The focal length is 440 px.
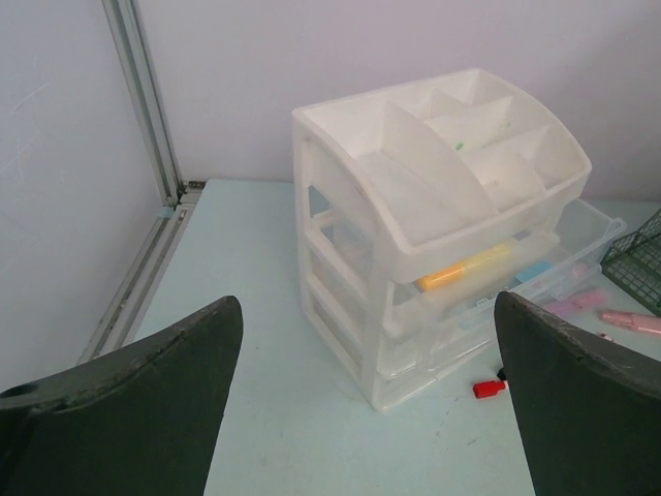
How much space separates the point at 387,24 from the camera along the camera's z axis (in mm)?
585

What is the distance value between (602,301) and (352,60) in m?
0.47

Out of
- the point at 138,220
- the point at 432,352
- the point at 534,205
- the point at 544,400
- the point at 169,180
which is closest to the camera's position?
the point at 544,400

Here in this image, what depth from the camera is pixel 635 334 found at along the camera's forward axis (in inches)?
20.79

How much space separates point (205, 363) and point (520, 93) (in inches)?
16.63

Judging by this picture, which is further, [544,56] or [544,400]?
[544,56]

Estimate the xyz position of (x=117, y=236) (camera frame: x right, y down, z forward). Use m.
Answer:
(-0.290, -0.016, 0.633)

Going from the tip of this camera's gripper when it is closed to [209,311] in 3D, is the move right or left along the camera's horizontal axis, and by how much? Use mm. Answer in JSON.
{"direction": "left", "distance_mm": 45}

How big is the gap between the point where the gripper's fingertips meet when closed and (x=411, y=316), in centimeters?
23.5

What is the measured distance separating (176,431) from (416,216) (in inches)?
11.69

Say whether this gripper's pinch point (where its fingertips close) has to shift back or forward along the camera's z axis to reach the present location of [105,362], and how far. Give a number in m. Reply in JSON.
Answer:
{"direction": "back", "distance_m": 0.056}

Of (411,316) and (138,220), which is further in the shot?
(138,220)

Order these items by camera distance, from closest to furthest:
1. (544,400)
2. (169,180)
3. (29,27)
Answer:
(544,400) → (29,27) → (169,180)

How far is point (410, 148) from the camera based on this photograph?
1.344ft

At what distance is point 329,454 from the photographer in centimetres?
42.9

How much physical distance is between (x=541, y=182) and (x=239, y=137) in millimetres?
494

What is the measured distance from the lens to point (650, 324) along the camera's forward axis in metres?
0.53

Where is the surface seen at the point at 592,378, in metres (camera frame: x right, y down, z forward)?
(0.049, 0.025, 0.079)

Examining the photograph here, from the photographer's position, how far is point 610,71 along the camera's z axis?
1.962 ft

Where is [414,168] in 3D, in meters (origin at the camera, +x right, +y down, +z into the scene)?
(0.080, -0.074, 0.412)

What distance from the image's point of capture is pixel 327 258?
1.381 feet

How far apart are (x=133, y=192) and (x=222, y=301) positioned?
59.7 cm

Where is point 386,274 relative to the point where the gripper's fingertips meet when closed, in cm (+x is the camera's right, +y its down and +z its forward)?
(3.1, 0.2, 18.5)

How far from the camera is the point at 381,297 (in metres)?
0.35

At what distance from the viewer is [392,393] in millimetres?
453

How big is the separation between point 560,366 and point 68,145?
0.56m
